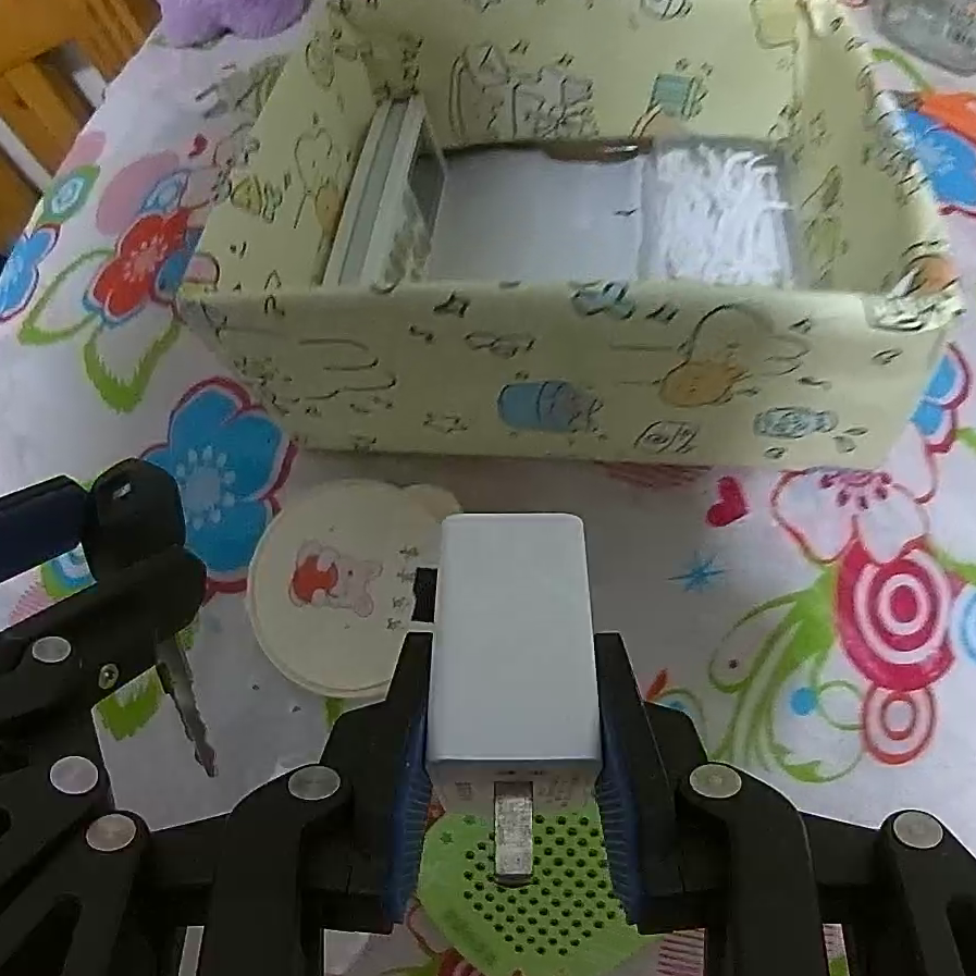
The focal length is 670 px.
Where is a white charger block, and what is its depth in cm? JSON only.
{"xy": [513, 637], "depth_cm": 10.1}
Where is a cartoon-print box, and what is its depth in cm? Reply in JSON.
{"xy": [681, 372], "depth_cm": 15.5}
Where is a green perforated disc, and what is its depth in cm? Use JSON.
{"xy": [548, 937], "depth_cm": 16.8}
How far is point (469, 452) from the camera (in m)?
0.220
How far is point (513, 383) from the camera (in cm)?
17.0
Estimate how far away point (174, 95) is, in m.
0.350
